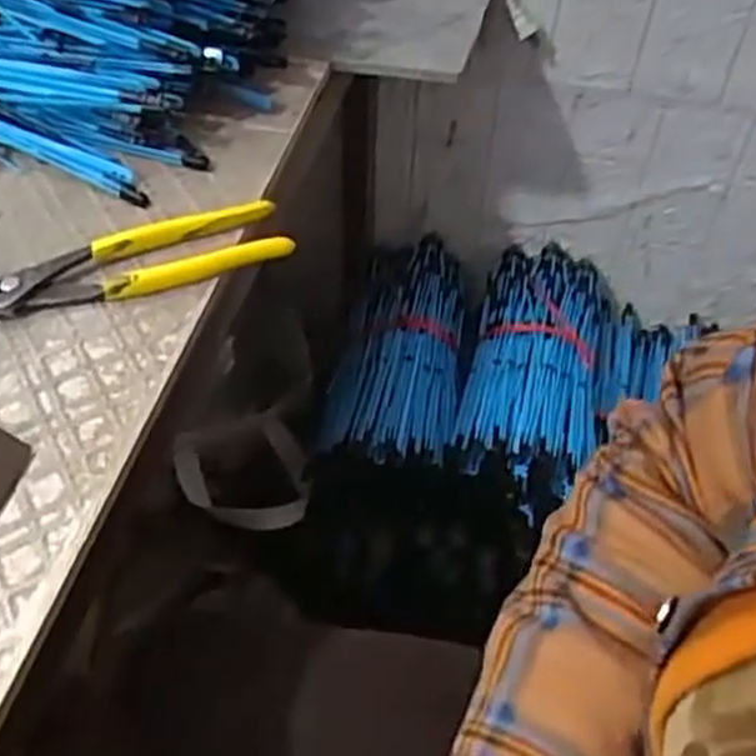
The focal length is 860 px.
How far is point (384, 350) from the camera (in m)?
0.829
